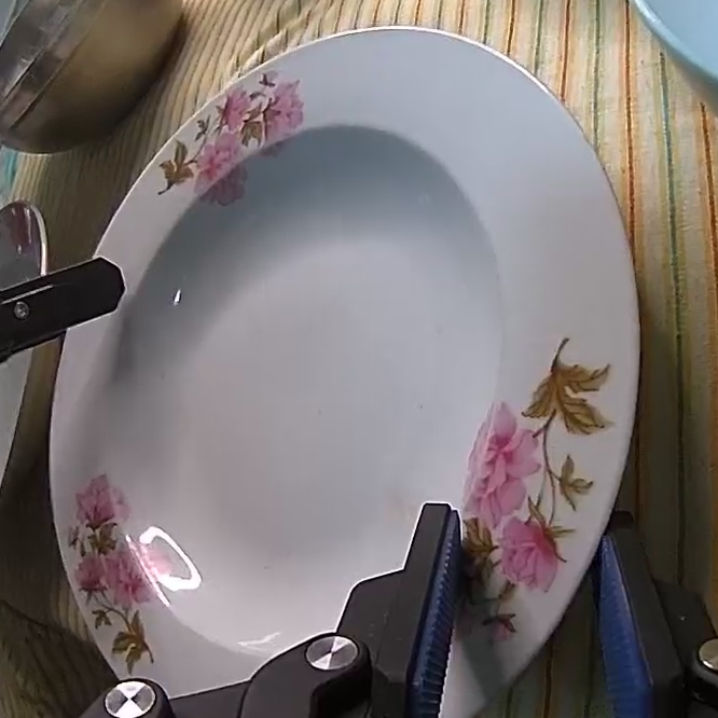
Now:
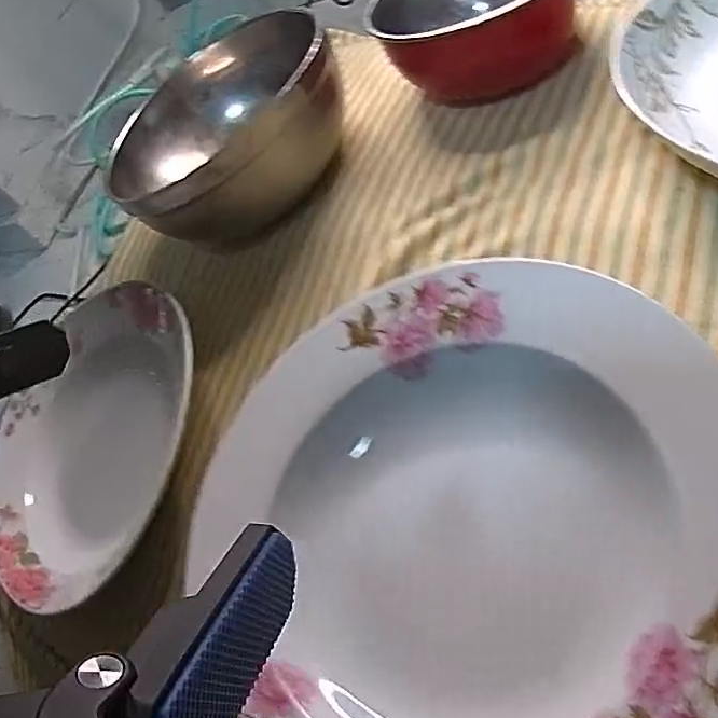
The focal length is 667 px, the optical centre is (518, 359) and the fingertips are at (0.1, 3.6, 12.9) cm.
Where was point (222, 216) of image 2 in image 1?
[75, 112]
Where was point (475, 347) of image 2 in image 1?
[280, 146]
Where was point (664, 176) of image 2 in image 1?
out of view
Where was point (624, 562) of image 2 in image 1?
[458, 344]
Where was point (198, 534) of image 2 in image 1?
[54, 429]
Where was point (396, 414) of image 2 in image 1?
[217, 246]
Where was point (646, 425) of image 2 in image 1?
[453, 170]
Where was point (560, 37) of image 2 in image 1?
out of view
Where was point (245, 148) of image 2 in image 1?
[71, 37]
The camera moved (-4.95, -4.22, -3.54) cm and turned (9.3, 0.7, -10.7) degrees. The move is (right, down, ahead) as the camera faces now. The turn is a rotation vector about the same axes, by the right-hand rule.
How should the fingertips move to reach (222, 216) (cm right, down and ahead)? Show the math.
Match in image 1: (75, 112)
Lens distortion: too large to triangulate
Estimated depth ~ 29.3 cm
Right of the camera ~ -14.2 cm
Down from the camera ~ -6.9 cm
From the fingertips = (right, down, depth) - fingertips = (-14.2, -6.9, 29.3) - (0.1, 3.6, 12.9) = (-14.3, -10.5, 16.4) cm
Between the fingers? no
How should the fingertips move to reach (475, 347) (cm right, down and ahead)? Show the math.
Match in image 1: (280, 146)
Lens distortion: too large to triangulate
Estimated depth ~ 23.0 cm
Right of the camera = (x - centre x) * depth / focal length = (475 - 518) * 23.0 / 667 = -1.5 cm
Down from the camera = (y - centre y) * depth / focal length = (347 - 359) * 23.0 / 667 = -0.4 cm
From the fingertips = (right, down, depth) - fingertips = (-1.5, -0.4, 23.0) - (0.1, 3.6, 12.9) = (-1.6, -4.0, 10.1) cm
Between the fingers? no
